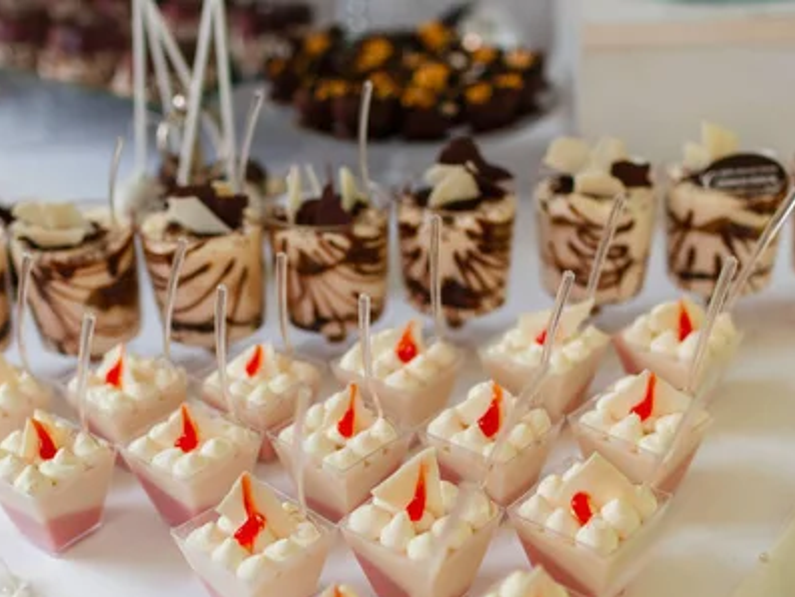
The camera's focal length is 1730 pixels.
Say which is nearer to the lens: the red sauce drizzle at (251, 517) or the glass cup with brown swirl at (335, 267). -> The red sauce drizzle.
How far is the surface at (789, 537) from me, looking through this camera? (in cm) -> 63.9 cm.
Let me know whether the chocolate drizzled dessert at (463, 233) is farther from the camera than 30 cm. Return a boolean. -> True
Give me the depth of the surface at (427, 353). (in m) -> 0.711 m.
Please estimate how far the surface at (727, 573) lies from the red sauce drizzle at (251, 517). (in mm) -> 174 mm.
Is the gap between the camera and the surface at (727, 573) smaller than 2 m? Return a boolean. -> True
